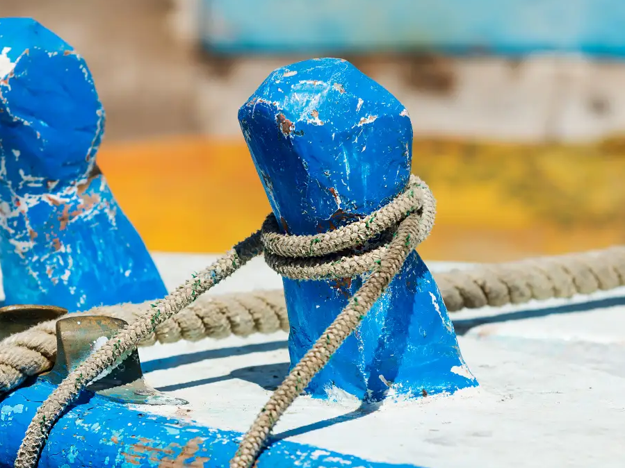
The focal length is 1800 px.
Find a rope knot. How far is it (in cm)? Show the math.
Location: (350, 238)
Edges: (269, 264), (434, 211)
Apparent span = √((434 − 269)² + (264 − 211)²) = 173 px
True span ≈ 9.8 cm
Distance from the camera = focal length × true span ÷ apparent span = 1800 × 9.8 ÷ 173 = 102.0 cm
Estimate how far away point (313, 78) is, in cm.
102.0
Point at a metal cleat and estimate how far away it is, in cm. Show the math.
Location: (118, 377)
Edges: (55, 324), (181, 404)
Apparent span = √((181 − 55)² + (404 − 324)²) = 149 px
True span ≈ 8.8 cm
Distance from the camera = focal length × true span ÷ apparent span = 1800 × 8.8 ÷ 149 = 106.3 cm
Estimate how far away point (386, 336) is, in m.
1.034
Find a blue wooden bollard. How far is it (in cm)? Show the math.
Location: (333, 188)
Edges: (298, 63), (402, 394)
Apparent span = √((402 − 298)² + (394 − 63)²) = 347 px
True span ≈ 19.8 cm
Distance from the camera = focal length × true span ÷ apparent span = 1800 × 19.8 ÷ 347 = 102.7 cm
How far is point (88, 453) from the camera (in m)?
0.996
